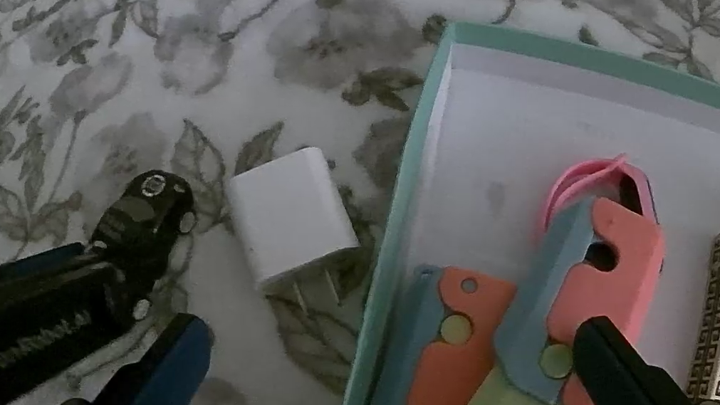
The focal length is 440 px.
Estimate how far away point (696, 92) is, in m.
0.165
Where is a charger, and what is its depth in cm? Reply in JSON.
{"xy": [291, 219], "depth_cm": 15.2}
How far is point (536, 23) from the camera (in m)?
0.202
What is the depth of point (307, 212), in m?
0.153
